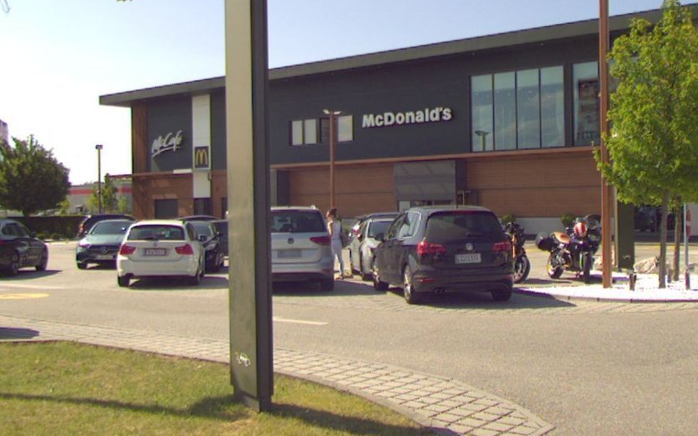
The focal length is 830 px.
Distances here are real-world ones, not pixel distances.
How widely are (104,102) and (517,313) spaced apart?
159 ft

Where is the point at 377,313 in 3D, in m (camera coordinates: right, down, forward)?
(0.42, 1.32, 12.06)

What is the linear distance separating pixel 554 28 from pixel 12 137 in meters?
37.3

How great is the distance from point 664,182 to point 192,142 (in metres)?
42.2

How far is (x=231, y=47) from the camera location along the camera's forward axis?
593cm

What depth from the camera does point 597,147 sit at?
47.9 feet

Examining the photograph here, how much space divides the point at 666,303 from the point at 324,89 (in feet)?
116

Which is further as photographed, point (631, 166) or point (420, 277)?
point (631, 166)

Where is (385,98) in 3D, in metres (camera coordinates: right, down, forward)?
(1.94, -6.11, 43.89)

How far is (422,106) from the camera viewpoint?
42.5 meters

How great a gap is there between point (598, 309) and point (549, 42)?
27.5 meters

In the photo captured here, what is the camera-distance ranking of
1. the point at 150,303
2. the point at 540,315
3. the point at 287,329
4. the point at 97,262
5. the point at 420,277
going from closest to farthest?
the point at 287,329 → the point at 540,315 → the point at 420,277 → the point at 150,303 → the point at 97,262

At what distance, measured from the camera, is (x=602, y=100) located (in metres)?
14.7

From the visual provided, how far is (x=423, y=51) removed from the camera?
132 feet

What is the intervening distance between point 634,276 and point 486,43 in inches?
919

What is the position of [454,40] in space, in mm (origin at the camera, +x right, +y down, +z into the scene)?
(5014, -8093, 39230)

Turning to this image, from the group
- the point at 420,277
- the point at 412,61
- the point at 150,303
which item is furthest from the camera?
the point at 412,61

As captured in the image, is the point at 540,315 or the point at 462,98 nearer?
the point at 540,315

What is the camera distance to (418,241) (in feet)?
43.8

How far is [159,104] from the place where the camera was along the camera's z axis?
54964 millimetres

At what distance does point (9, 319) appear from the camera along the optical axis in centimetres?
1219

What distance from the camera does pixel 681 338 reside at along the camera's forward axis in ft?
30.4

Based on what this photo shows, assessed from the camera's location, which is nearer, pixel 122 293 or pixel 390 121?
pixel 122 293
